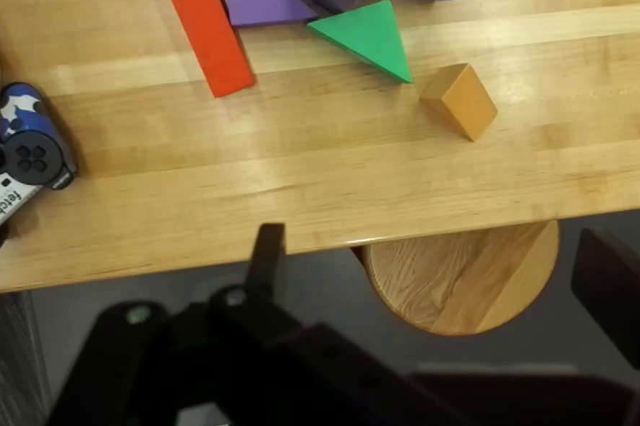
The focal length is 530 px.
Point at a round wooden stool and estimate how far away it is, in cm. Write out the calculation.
Position in the image: (461, 281)
Opposite edges: (377, 295), (552, 271)
Apparent size = √((552 − 377)² + (295 − 271)²) = 177 px
Actual size ≈ 30.3 cm
Distance = focal length × actual size ÷ apparent size = 530 × 30.3 ÷ 177 = 90.7 cm
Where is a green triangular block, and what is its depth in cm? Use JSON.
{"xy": [371, 38], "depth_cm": 45.3}
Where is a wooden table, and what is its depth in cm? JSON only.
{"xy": [335, 201], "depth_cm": 52.0}
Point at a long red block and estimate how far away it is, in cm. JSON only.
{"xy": [201, 14], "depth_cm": 43.6}
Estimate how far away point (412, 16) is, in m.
0.49
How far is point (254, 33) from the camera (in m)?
0.48
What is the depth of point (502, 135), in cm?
52.4
